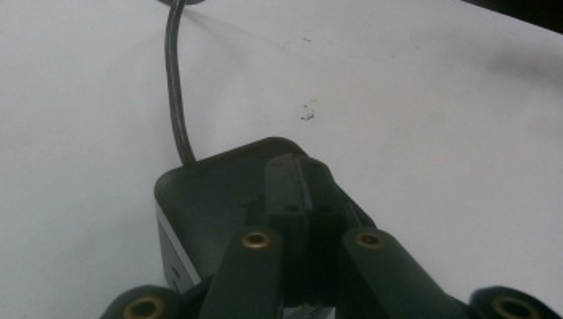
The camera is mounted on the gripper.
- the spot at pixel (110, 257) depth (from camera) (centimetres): 15.4
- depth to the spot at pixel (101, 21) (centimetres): 30.8
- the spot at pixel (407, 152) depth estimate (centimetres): 25.0
